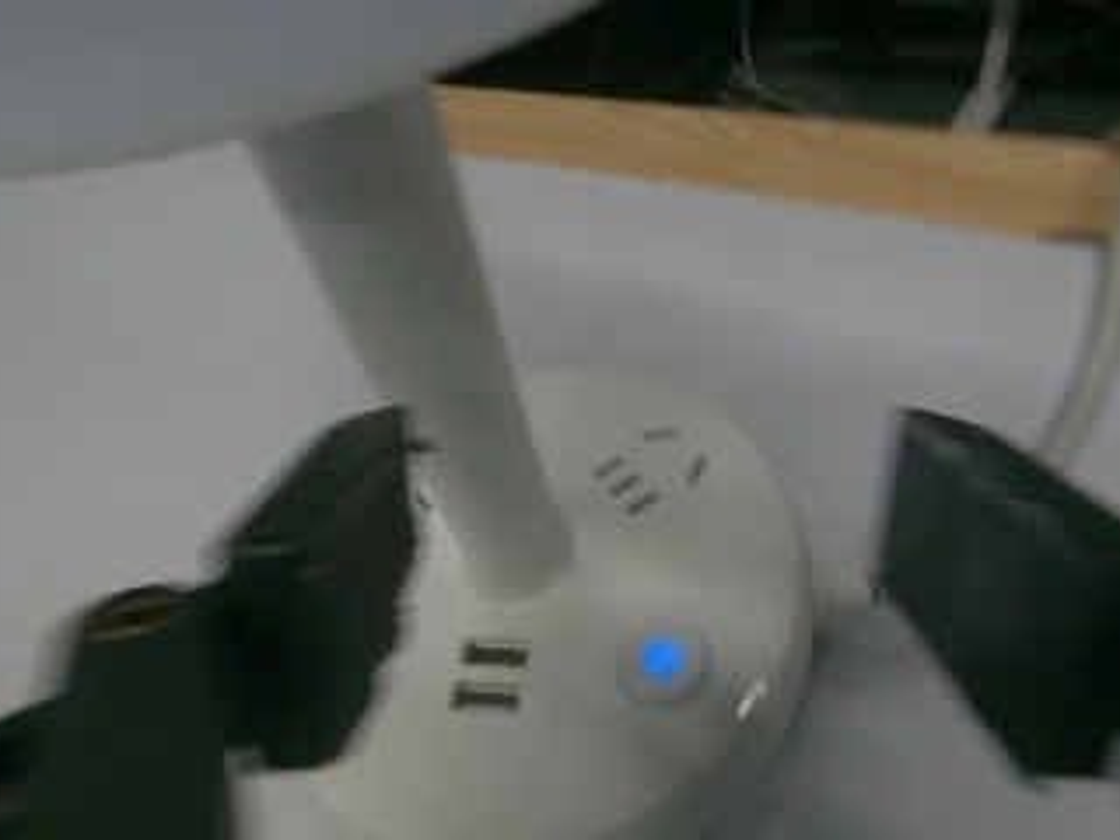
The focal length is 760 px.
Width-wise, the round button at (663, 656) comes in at 15 mm.
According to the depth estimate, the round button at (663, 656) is 137 mm from the camera.
